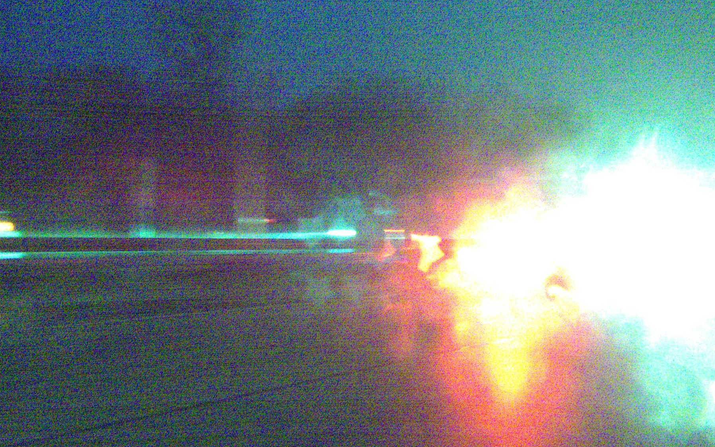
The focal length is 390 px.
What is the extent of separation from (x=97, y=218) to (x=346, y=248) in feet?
57.7

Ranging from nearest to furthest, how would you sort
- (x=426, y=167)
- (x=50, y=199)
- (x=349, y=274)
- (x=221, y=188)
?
(x=349, y=274) < (x=50, y=199) < (x=221, y=188) < (x=426, y=167)

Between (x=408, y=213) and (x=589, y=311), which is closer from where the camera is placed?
(x=589, y=311)

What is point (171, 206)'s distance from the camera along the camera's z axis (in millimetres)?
23328

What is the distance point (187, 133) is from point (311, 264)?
75.8 ft

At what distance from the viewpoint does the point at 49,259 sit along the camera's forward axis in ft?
22.2

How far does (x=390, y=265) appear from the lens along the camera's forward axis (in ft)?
36.3

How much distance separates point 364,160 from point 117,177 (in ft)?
65.9

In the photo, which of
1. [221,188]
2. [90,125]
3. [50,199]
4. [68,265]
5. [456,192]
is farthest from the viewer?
[456,192]

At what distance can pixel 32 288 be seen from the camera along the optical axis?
6.71m

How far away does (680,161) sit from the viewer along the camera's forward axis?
34665 millimetres

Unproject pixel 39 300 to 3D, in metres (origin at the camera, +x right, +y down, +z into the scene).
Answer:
(-5.45, 1.26, 6.61)

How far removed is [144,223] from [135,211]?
834 mm

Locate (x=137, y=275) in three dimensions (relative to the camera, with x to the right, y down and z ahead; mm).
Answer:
(-4374, 987, 7704)

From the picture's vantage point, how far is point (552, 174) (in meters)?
40.5

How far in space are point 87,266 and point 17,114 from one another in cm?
2570

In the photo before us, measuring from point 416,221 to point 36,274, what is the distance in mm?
29207

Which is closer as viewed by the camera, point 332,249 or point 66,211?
point 332,249

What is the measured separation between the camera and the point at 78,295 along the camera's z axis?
6918 mm

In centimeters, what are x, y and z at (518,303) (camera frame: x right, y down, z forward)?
(334, 159, 814)

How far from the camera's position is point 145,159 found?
23308 millimetres

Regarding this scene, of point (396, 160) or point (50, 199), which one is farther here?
point (396, 160)

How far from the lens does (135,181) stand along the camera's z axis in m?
23.3
